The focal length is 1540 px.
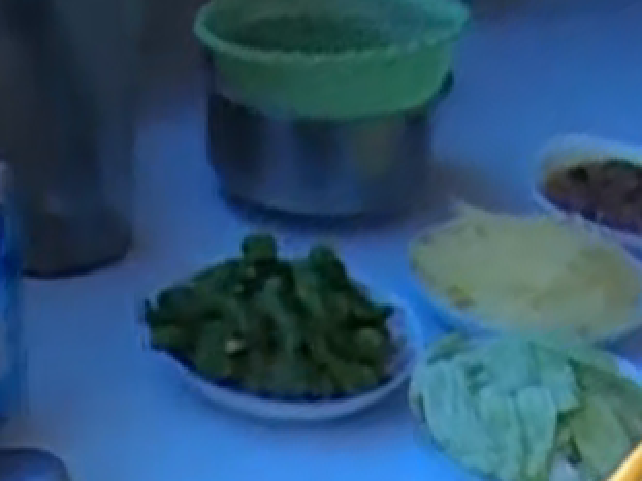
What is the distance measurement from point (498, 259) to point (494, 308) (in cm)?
3.5

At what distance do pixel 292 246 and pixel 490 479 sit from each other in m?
0.244

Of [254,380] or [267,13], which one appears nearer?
[254,380]

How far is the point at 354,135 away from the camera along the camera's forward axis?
114.2 centimetres

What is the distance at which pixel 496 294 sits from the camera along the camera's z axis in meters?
1.028

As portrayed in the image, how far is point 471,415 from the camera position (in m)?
0.911

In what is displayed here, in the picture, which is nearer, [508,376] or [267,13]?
[508,376]

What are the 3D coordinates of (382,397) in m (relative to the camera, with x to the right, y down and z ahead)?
(0.038, 0.096, 0.943)

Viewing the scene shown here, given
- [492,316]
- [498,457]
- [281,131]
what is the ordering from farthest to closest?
[281,131]
[492,316]
[498,457]

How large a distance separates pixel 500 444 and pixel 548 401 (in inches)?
1.54

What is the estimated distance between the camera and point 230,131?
44.23 inches

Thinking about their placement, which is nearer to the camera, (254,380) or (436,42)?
(254,380)

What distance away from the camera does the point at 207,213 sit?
1.161 metres

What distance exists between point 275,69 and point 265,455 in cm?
31.2

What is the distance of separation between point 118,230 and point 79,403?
0.267 meters

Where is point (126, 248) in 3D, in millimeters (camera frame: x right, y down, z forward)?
(-146, 6, 1155)

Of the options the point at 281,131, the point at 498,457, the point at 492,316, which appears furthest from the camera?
the point at 281,131

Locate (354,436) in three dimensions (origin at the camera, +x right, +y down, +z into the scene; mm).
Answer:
(20, 117, 918)

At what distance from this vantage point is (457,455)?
891 mm

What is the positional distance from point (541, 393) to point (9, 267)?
31.4cm

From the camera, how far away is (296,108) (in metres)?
1.121

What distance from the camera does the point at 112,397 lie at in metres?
0.914

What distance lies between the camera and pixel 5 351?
902 millimetres
